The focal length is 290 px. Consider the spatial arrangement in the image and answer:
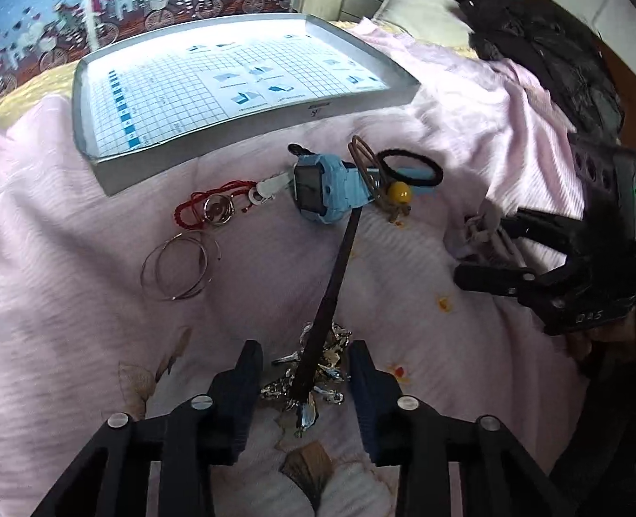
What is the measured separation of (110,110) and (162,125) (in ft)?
0.241

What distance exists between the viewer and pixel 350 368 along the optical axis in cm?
9.9

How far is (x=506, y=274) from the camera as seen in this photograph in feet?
0.476

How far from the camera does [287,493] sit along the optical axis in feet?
0.267

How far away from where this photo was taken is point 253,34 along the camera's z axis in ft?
1.037

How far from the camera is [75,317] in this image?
11.2 cm

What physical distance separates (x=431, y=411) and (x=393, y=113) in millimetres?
305

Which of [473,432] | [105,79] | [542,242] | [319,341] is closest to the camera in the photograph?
[473,432]

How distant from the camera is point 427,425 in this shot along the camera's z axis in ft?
0.205

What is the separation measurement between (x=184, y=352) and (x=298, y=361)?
0.061m

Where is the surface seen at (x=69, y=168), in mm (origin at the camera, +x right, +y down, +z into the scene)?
(-193, -76, 152)

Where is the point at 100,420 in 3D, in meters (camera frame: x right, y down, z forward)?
(-0.103, 0.076, 0.089)

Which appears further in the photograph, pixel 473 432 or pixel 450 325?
pixel 450 325

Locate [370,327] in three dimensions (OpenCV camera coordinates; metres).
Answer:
(0.026, 0.033, 0.135)

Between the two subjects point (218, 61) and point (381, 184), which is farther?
point (218, 61)

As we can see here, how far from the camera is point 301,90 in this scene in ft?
0.872

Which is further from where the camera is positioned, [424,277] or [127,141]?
[127,141]

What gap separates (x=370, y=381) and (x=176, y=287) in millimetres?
120

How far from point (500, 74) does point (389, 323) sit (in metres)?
0.799

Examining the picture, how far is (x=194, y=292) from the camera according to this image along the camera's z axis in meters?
0.150

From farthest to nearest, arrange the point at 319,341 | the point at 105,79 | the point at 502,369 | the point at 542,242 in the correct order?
the point at 105,79, the point at 542,242, the point at 502,369, the point at 319,341

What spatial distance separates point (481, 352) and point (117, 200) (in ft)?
0.841

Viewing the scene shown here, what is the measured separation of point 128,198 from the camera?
16.6 centimetres
